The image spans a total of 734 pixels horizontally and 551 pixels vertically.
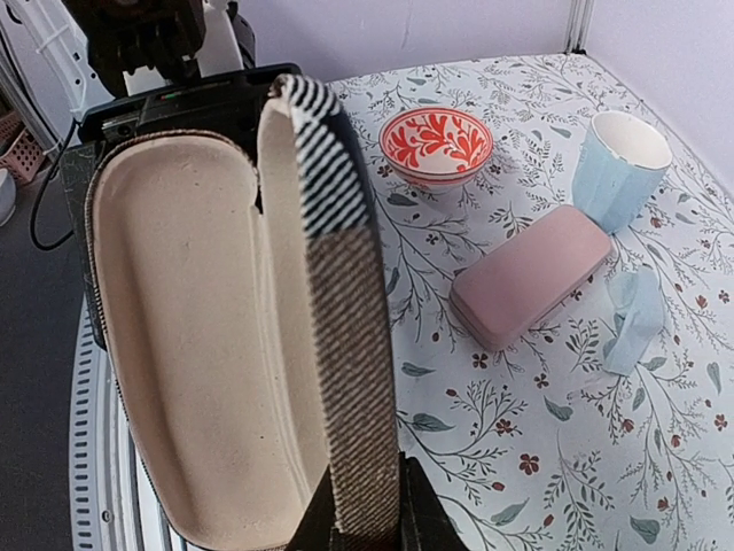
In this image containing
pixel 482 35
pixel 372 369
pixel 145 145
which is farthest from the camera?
pixel 482 35

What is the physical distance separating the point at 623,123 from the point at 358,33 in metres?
0.452

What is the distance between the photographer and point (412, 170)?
34.6cm

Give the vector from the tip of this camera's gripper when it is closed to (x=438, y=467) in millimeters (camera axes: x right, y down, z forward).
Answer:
(50, 91, 169)

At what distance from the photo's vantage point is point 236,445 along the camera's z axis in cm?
12.4

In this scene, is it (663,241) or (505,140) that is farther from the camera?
(505,140)

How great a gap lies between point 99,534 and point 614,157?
55.1 centimetres

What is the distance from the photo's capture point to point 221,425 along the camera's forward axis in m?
0.122

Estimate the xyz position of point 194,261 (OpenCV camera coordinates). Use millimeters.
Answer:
(-54, -4, 114)

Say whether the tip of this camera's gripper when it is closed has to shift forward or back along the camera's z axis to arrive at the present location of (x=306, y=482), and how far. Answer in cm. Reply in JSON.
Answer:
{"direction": "forward", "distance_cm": 3.2}

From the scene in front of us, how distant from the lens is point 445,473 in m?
0.259

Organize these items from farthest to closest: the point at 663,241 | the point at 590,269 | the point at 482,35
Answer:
the point at 482,35 > the point at 663,241 > the point at 590,269

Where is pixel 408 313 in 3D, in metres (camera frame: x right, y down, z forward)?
(0.034, 0.035, 0.334)

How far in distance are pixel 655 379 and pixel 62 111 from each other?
90.4cm

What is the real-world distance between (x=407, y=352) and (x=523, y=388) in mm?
99

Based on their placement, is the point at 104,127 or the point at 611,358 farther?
the point at 611,358

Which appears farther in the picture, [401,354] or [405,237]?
[405,237]

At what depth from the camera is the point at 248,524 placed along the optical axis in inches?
5.06

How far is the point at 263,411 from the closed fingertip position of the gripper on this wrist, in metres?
0.049

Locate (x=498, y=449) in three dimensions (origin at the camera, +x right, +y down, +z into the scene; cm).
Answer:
(9.7, 13.3, 26.4)

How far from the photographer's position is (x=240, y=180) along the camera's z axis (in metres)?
0.110

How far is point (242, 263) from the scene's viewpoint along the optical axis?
115mm

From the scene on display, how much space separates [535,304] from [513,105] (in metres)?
0.336

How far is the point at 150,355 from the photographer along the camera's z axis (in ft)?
0.376

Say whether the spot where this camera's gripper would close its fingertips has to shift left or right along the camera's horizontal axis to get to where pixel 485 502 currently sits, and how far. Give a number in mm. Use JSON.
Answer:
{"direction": "right", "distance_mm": 84}

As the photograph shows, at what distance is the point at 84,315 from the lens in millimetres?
361

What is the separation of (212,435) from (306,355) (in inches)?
1.93
